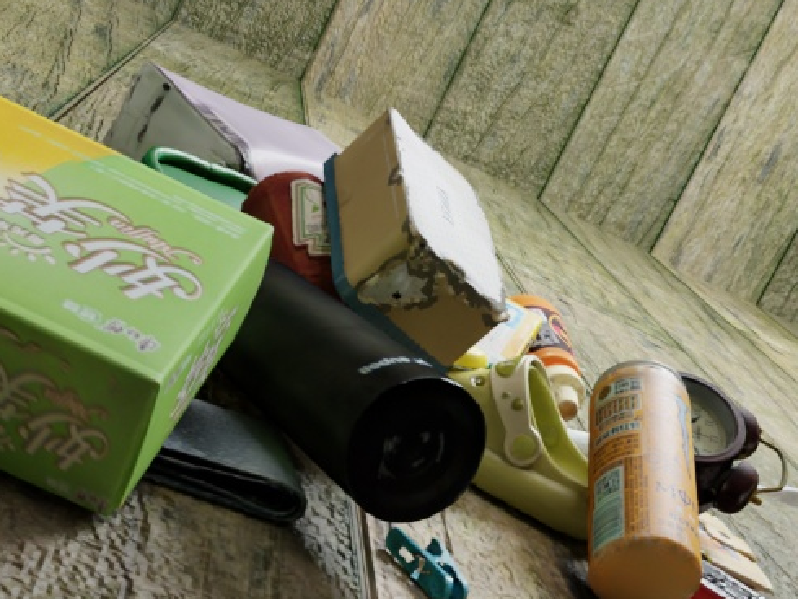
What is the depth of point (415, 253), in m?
0.817
